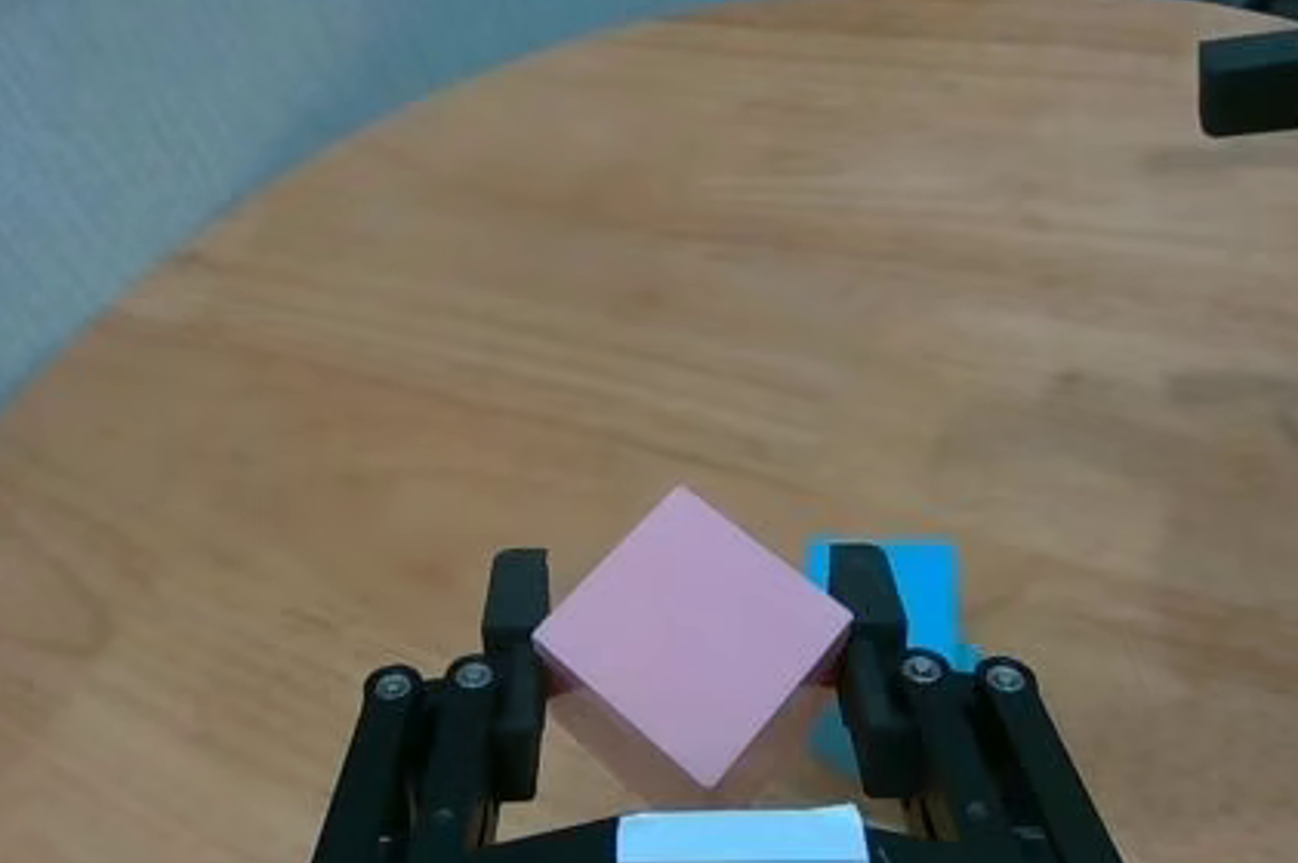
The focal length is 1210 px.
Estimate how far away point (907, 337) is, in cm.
35.6
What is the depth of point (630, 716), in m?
0.144
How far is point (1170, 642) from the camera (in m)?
0.277
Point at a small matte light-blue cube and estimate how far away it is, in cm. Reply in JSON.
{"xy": [923, 565], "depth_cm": 24.1}
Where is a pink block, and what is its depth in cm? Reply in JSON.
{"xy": [692, 648], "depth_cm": 14.9}
